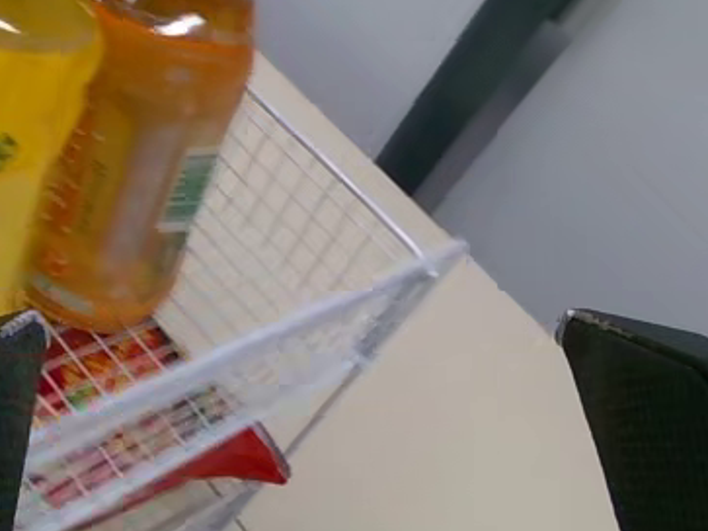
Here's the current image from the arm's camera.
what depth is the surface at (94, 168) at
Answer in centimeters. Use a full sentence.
The surface at (94, 168) has a depth from the camera of 22.7 cm.

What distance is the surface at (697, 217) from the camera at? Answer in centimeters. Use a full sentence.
The z-distance from the camera to the surface at (697, 217) is 75.7 cm.

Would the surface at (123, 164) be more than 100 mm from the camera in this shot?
yes

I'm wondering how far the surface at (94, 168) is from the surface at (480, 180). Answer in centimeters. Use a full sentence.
distance from the surface at (480, 180) to the surface at (94, 168) is roughly 68.8 cm

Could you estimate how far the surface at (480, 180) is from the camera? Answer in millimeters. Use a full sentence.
The camera is separated from the surface at (480, 180) by 876 mm.

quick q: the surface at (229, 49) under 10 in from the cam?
yes

